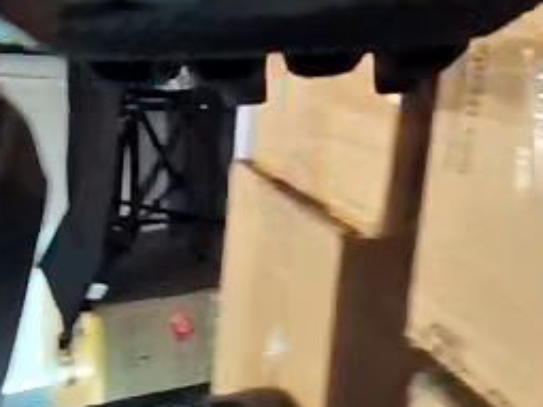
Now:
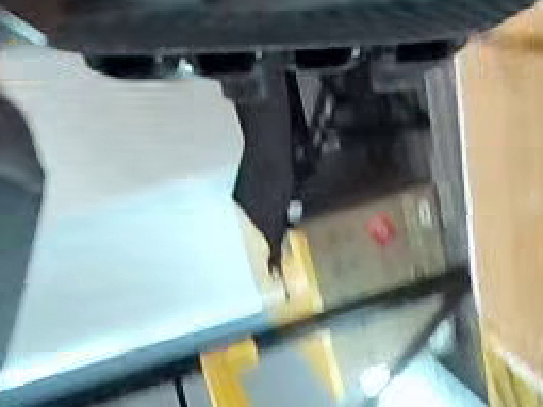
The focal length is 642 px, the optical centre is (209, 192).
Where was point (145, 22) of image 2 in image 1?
on the gripper
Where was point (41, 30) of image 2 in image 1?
on the gripper
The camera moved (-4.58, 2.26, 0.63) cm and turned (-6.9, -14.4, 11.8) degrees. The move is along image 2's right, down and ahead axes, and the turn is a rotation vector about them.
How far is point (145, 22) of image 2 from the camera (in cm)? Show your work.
In image 1: it moves with the camera, so can't triangulate
Depth: about 7.1 cm
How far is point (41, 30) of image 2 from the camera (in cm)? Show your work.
In image 1: it moves with the camera, so can't triangulate
Depth: about 6.8 cm
